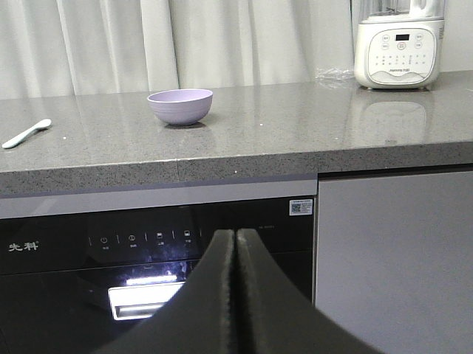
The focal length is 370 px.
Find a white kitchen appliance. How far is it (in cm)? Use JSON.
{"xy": [400, 31], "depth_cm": 88.1}
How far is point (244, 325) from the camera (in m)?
0.09
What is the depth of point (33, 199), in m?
0.60
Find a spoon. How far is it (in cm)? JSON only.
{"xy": [45, 123], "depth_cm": 79.0}
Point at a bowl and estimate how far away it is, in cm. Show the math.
Position in the image: (178, 107)
Edge pixels: (150, 106), (210, 106)
Span in the image = 210 − 150 = 60 px
Physical span ≈ 11.6 cm
Depth = focal length × physical span ÷ span in the image = 370 × 11.6 ÷ 60 = 71.5 cm
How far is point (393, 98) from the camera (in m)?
0.88
